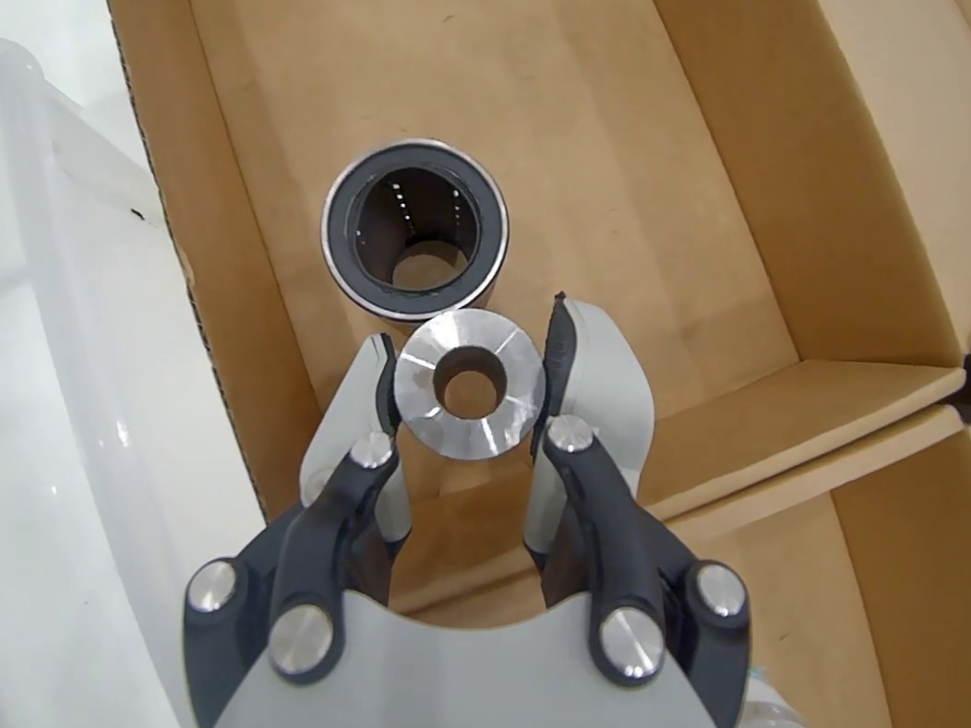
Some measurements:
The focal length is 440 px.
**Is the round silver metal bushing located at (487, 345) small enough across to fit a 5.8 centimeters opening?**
yes

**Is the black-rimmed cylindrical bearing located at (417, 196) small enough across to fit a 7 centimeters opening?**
yes

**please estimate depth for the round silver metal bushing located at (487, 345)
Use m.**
~0.112 meters

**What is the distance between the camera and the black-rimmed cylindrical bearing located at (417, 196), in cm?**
~13.6 centimeters

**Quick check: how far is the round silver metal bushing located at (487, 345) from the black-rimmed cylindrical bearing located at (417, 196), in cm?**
~5.5 centimeters

